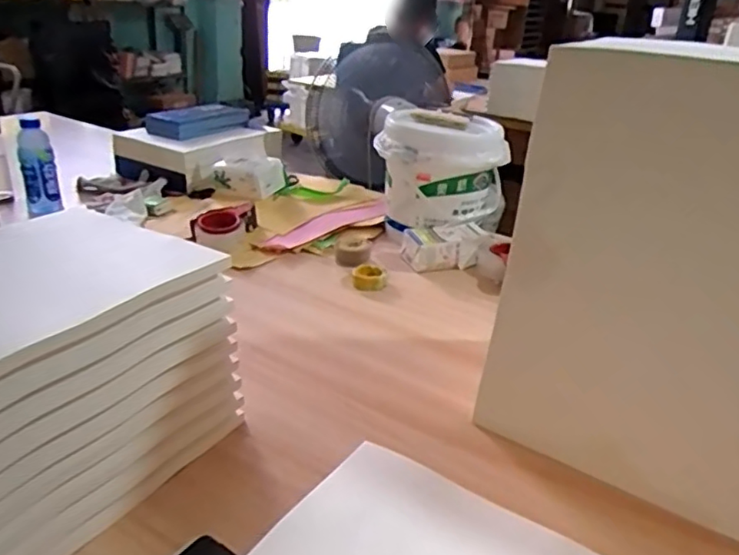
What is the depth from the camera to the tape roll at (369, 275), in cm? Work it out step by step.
Edges: (351, 276), (386, 276)
True size across the line of sight ≈ 6.6 cm
Size in the image = 386 - 351 = 35 px
Focal length ≈ 600 px
Distance = focal length · true size / size in the image = 600 · 6.6 / 35 = 113.1 cm
